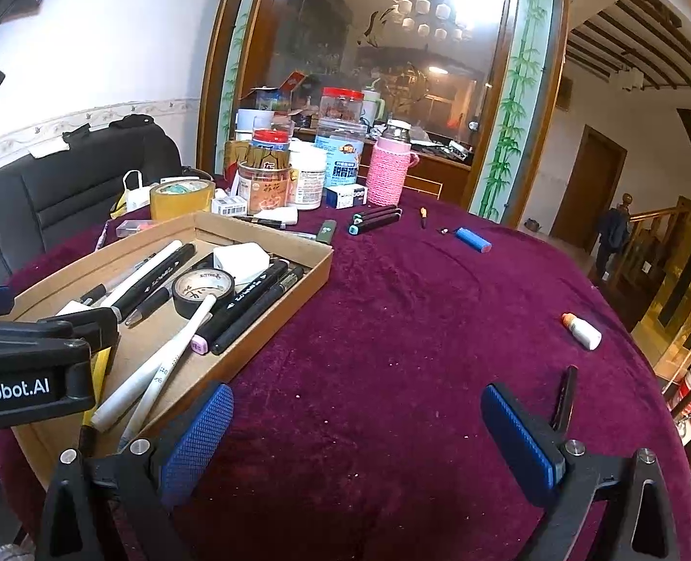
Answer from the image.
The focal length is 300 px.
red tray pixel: Not in this picture
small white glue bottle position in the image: <581, 331>
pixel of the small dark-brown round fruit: No small dark-brown round fruit visible
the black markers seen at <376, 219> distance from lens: 19.7 inches
